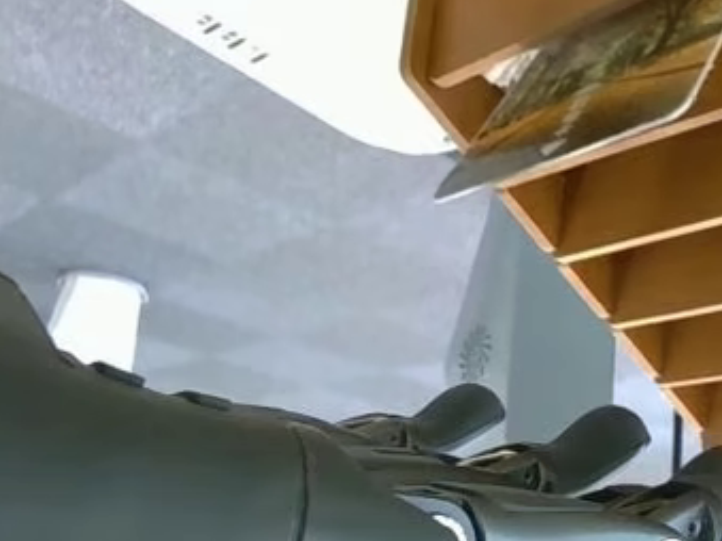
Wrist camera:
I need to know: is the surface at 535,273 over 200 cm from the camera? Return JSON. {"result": false}
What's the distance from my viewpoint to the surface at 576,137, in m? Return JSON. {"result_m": 0.142}
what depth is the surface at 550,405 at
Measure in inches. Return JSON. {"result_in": 54.3}
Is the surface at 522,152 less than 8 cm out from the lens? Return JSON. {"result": false}
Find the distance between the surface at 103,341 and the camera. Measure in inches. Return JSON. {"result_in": 118.2}
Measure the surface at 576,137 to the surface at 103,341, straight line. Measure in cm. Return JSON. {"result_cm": 297.3}
